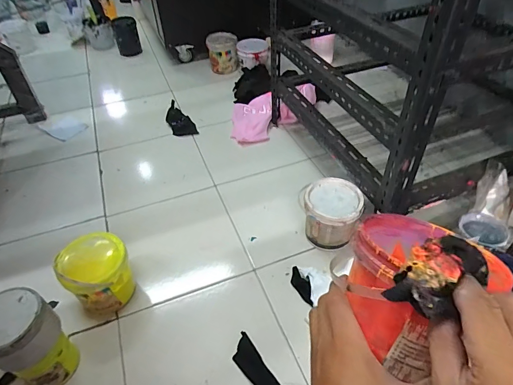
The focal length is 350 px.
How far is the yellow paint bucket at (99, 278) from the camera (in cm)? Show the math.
Endpoints: (54, 272), (132, 272)
Actual size: about 15.9 cm
Size in pixels = 132 - 54 = 78 px
Depth = focal length * actual size / size in pixels = 350 * 15.9 / 78 = 71.3 cm
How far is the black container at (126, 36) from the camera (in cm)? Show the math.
Endpoints: (122, 16), (130, 56)
Actual size: about 19.0 cm
Size in pixels = sqrt((130 - 122)^2 + (56 - 16)^2) = 41 px
Depth = focal length * actual size / size in pixels = 350 * 19.0 / 41 = 162.2 cm
